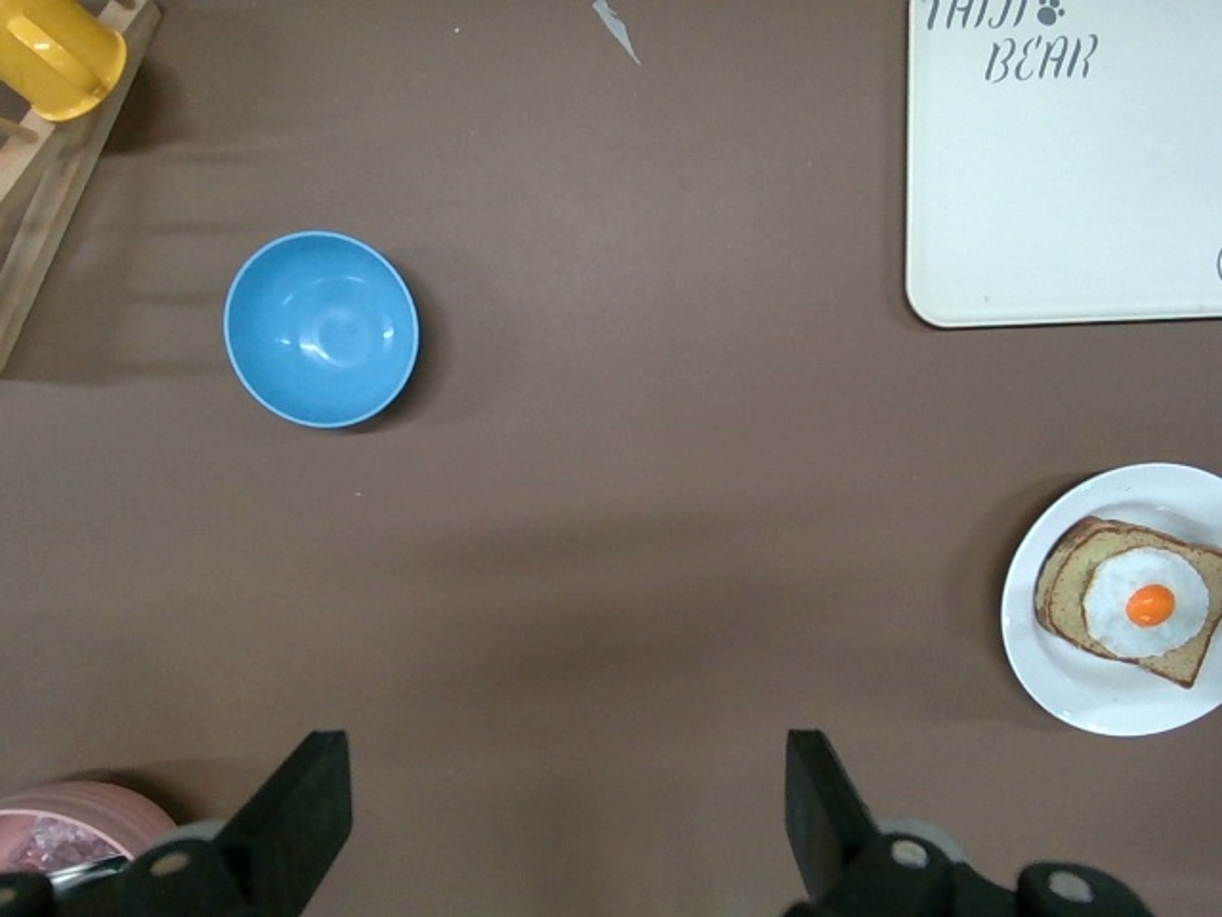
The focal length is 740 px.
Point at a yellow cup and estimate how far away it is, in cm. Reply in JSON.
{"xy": [62, 58], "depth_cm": 44.8}
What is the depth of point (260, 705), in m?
0.603
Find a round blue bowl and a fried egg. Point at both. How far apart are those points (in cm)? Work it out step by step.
Round blue bowl: at (319, 314), depth ≈ 54.8 cm
Fried egg: at (1148, 597), depth ≈ 55.1 cm
Offset in the image plane ≈ 65.6 cm
Depth offset = 55.1 − 54.8 = 0.3 cm
Distance = √(offset in the image plane² + depth offset²) = √(65.6² + 0.3²) = 65.6 cm
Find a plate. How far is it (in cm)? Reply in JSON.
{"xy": [1100, 696], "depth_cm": 59.4}
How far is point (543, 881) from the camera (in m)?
0.629
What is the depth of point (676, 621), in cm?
59.9
